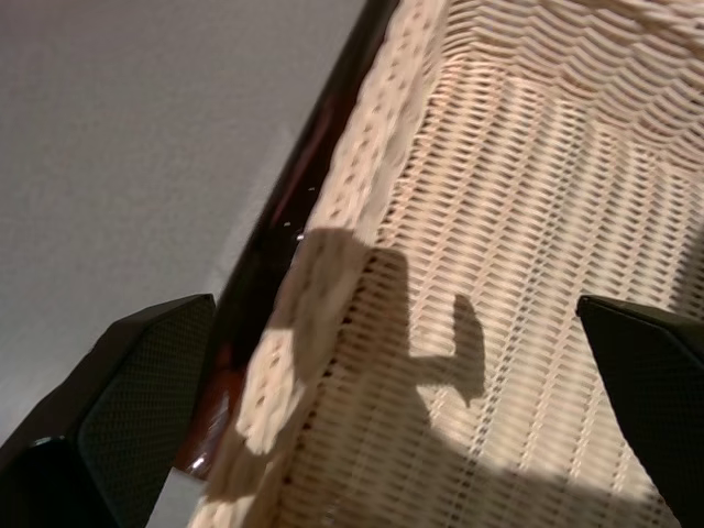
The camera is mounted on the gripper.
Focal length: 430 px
Tell me how much more distant pixel column 197, row 271 is than pixel column 551, row 349. In inches, please. A rough figure will do. Just the number.

12

What depth would a depth sensor at the camera report for the dark support near column 281, row 210 (inches)? A rough figure will do. Just the number.

8

the depth at pixel column 387, row 375 (inches)? A rough figure will do. Just the number.

8

Camera-to-pixel column 330, row 399 range (inches)? A rough figure will do. Just the number.

8

Between pixel column 36, row 378 and pixel column 293, row 208, which is nearer the lens?

pixel column 293, row 208

How far from the camera would you say pixel column 310, row 91 is (inches)? A rough figure will do. Just the number.

23

Let me check the distance from pixel column 387, row 375 to the dark support near column 281, row 210. In inches, please. A rough figure will do. Just the number.

4

